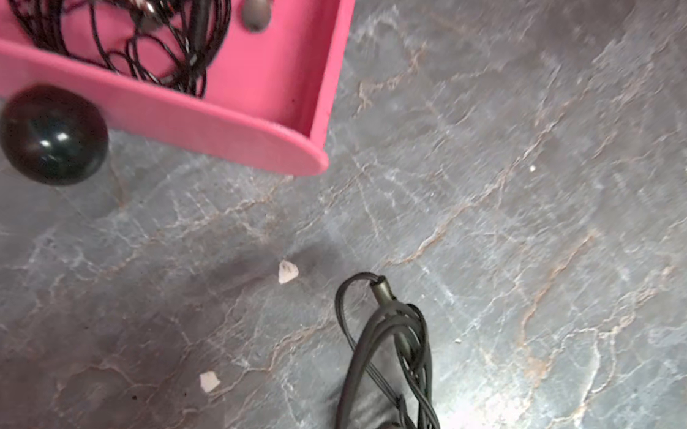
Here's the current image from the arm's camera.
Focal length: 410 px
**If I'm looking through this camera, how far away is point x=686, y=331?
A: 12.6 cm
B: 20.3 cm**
B

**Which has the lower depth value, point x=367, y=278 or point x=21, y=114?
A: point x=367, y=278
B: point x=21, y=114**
B

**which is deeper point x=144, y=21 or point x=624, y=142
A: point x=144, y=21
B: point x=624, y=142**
B

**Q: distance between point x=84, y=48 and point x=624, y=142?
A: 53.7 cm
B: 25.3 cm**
B

